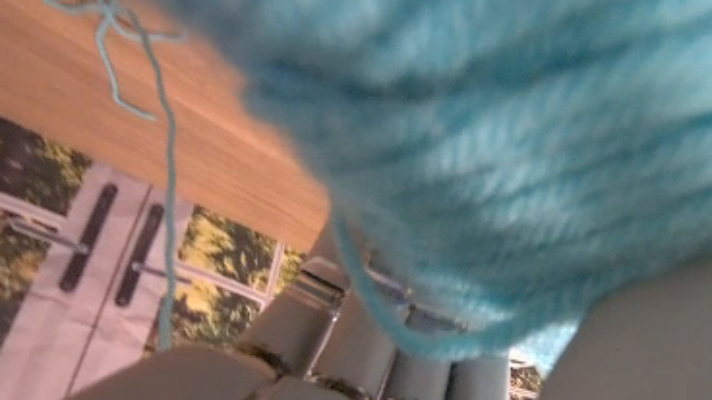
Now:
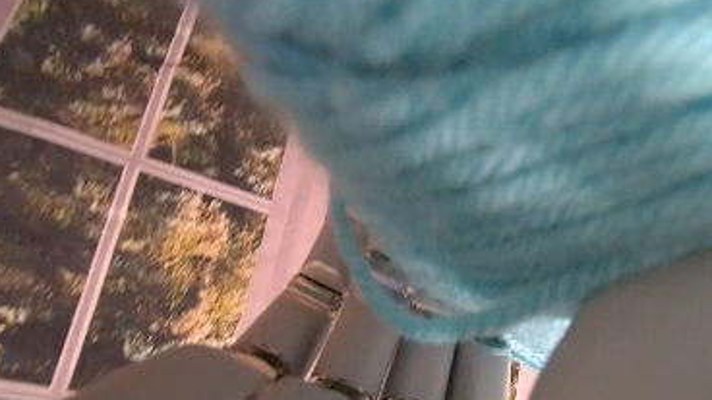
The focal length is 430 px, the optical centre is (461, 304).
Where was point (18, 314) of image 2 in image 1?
out of view
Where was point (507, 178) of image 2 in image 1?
moved
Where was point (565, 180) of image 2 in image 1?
moved
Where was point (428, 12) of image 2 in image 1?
moved
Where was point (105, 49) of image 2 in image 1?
out of view
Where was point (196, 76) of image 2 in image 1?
out of view
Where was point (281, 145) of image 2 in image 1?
out of view
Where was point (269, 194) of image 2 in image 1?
out of view
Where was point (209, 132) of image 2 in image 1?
out of view
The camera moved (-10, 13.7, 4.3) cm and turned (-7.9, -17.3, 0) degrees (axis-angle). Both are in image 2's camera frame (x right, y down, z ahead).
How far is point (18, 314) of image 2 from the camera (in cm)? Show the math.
Same point in image 1: out of view, so can't triangulate
Depth ≈ 35.0 cm
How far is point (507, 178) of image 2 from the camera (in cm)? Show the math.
Same point in image 1: it moved, so can't triangulate
Depth ≈ 6.5 cm
